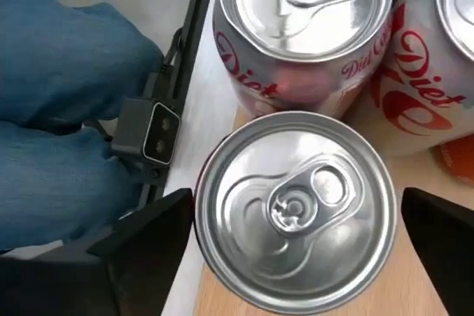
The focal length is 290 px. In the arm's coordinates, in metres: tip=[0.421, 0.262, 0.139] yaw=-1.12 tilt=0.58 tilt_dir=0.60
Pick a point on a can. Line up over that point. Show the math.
Can: at (294, 211)
Spot straight below the gripper: (299, 207)
Error right in the picture: about -0.001 m
Error up in the picture: about -0.003 m
Picture right, in the arm's axes = (cos(yaw), sin(yaw)) = (cos(-1.12), sin(-1.12)) = (0.436, -0.900)
Picture up, in the arm's axes = (-sin(yaw), cos(yaw)) = (0.900, 0.436)
Move = error right * picture right + error up * picture up = -0.001 * (0.436, -0.900) + (-0.003) * (0.900, 0.436) = (-0.003, 0.000) m
Target = tip + move = (0.421, 0.262) + (-0.003, 0.000) = (0.418, 0.262) m
Distance to move = sqrt((-0.003)^2 + 0.000^2) = 0.003 m
Lined up already (within 0.02 m)? 0.003 < 0.02, so yes
